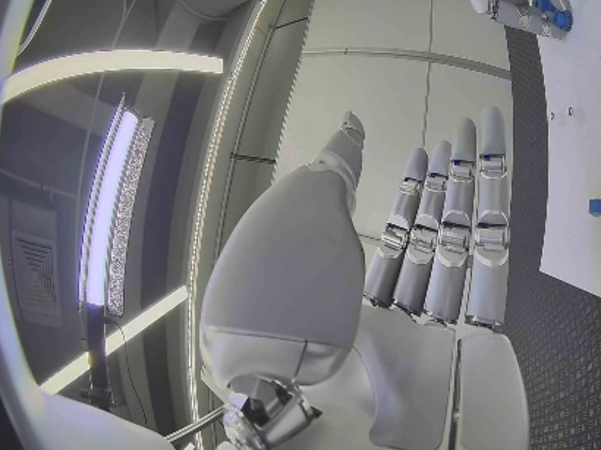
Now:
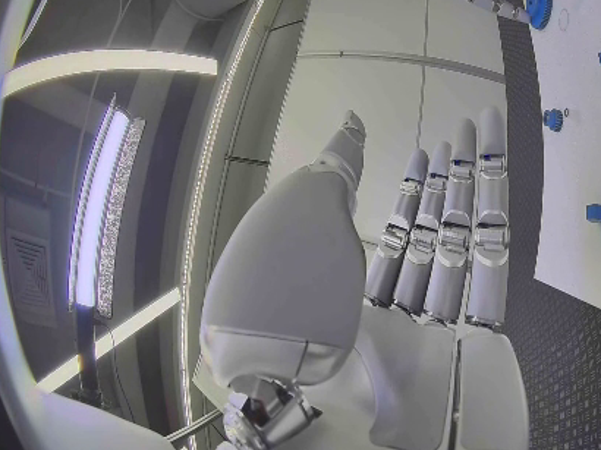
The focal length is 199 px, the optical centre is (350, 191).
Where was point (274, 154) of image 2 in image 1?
[280, 153]
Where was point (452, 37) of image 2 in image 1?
[456, 33]
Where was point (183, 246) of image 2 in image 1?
[190, 245]
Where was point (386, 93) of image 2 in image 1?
[391, 89]
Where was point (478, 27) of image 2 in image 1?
[483, 23]
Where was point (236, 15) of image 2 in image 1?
[240, 14]
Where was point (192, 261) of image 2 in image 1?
[199, 260]
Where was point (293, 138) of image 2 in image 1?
[300, 135]
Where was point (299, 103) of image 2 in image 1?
[305, 100]
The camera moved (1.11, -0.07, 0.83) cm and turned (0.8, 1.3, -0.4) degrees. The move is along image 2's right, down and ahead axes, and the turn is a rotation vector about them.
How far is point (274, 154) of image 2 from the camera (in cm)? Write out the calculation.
In image 1: (280, 153)
Lens distortion: small
With the camera's turn undone = (280, 153) rotated by (-0.8, -1.3, 0.4) degrees = (275, 155)
Parallax in x = 275 − 274 = 1 px, too small to triangulate
Estimated depth ≈ 122.5 cm
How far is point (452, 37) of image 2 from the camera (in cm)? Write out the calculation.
In image 1: (456, 33)
Lens distortion: too large to triangulate
Estimated depth ≈ 93.6 cm
